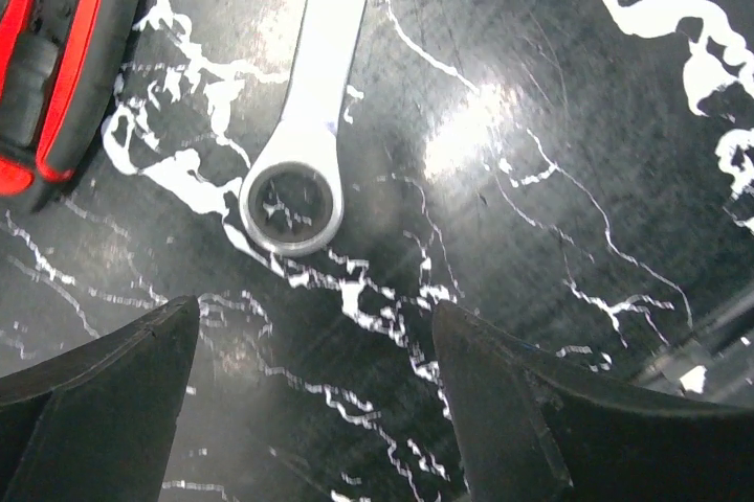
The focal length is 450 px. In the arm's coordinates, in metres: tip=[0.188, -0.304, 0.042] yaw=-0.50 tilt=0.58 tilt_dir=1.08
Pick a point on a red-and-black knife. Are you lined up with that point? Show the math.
Red-and-black knife: pixel (30, 89)
Spot straight below the gripper: (314, 282)
Offset right in the picture ≈ -0.084 m
Offset up in the picture ≈ 0.069 m
Picture right, in the arm's axes = (cos(yaw), sin(yaw)) = (cos(-0.50), sin(-0.50)) = (0.878, -0.479)
Picture up, in the arm's axes = (-sin(yaw), cos(yaw)) = (0.479, 0.878)
Move = offset right × picture right + offset up × picture up = -0.084 × (0.878, -0.479) + 0.069 × (0.479, 0.878) = (-0.041, 0.101) m
Target = tip + move = (0.188, -0.304) + (-0.041, 0.101) = (0.147, -0.203) m
Length of the move = √((-0.041)² + 0.101²) = 0.109 m
Lined up (within 0.02 m)? 0.109 ≥ 0.02, so no
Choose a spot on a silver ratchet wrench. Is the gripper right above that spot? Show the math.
Silver ratchet wrench: pixel (300, 154)
Spot straight below the gripper: (314, 282)
Offset right in the picture ≈ -0.004 m
Offset up in the picture ≈ 0.049 m
Picture right, in the arm's axes = (cos(yaw), sin(yaw)) = (cos(-0.50), sin(-0.50)) = (0.878, -0.479)
Picture up, in the arm's axes = (-sin(yaw), cos(yaw)) = (0.479, 0.878)
Move = offset right × picture right + offset up × picture up = -0.004 × (0.878, -0.479) + 0.049 × (0.479, 0.878) = (0.020, 0.045) m
Target = tip + move = (0.188, -0.304) + (0.020, 0.045) = (0.208, -0.259) m
Length of the move = √(0.020² + 0.045²) = 0.049 m
Lined up (within 0.02 m)? 0.049 ≥ 0.02, so no
